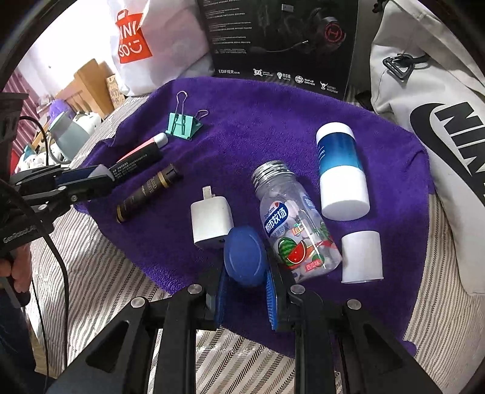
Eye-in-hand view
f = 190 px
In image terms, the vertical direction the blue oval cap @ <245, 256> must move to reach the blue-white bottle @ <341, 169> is up.
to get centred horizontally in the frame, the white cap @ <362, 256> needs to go left.
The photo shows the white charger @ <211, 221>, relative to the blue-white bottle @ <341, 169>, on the left.
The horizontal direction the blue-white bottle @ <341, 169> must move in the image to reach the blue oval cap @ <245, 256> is left.
